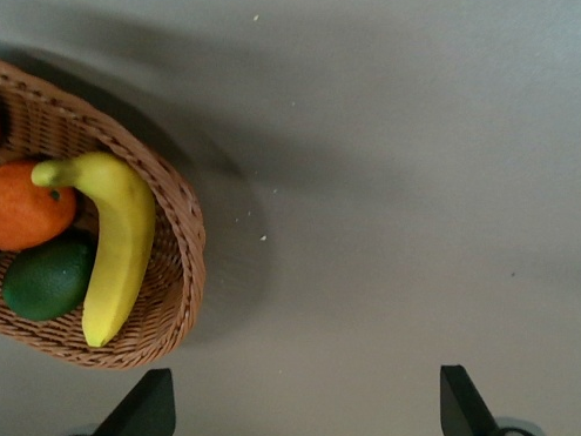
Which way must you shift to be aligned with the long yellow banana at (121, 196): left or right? Left.
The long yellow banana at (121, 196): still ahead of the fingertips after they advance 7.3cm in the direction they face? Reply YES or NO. YES.
